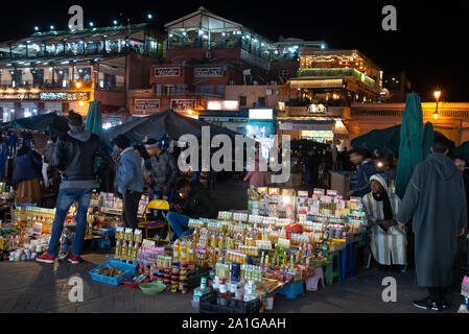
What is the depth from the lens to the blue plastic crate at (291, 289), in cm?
533.2
